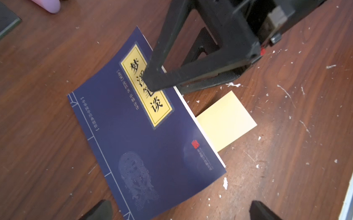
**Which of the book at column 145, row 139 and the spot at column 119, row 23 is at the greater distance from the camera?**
the spot at column 119, row 23

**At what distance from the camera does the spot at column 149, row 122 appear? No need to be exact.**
16 centimeters

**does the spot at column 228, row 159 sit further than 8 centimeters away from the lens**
yes

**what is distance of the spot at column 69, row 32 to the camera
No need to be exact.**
23 centimeters

